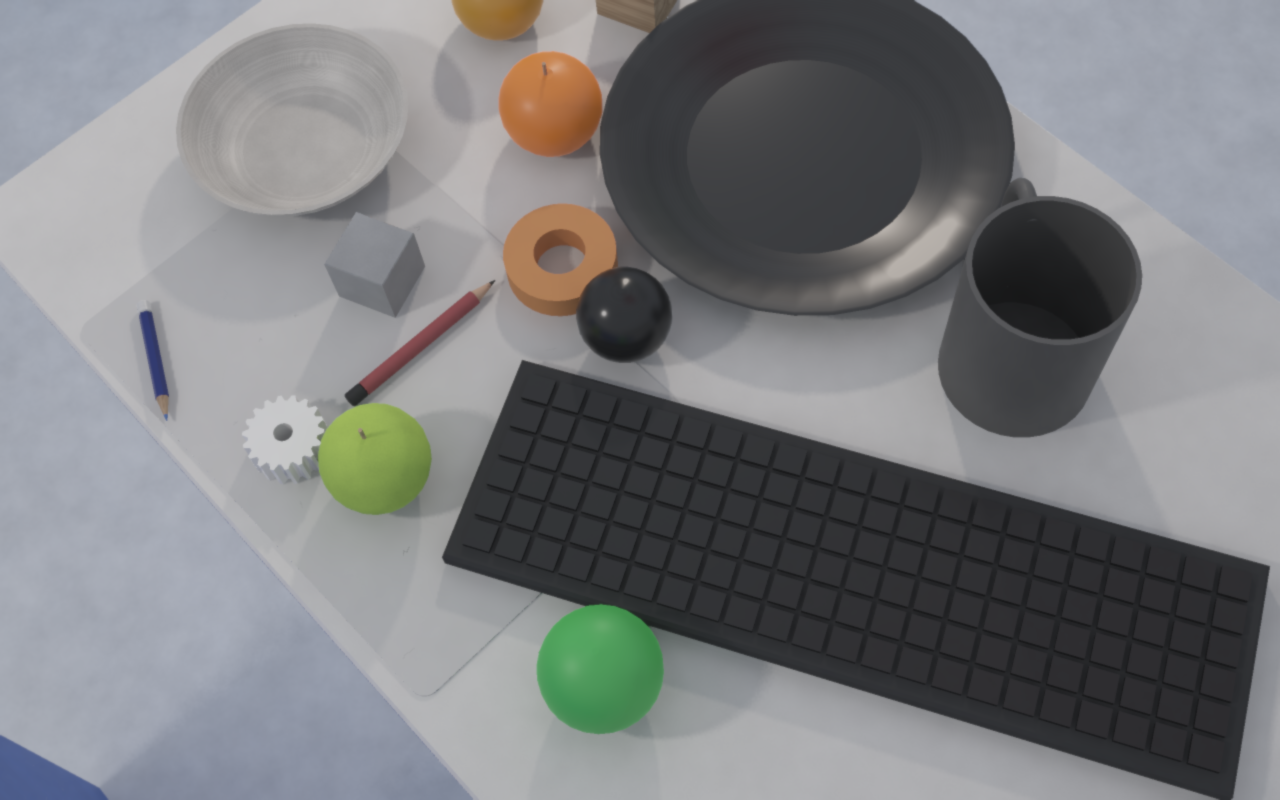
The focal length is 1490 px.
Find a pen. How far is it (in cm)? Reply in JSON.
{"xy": [416, 345], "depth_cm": 89.7}
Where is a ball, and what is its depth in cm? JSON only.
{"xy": [624, 314], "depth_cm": 84.8}
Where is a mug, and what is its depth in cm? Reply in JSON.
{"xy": [1042, 294], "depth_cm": 88.1}
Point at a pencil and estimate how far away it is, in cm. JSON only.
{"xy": [153, 355], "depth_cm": 90.4}
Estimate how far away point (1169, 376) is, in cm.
87.5
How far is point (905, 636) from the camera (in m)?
0.799
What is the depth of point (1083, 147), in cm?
200.2
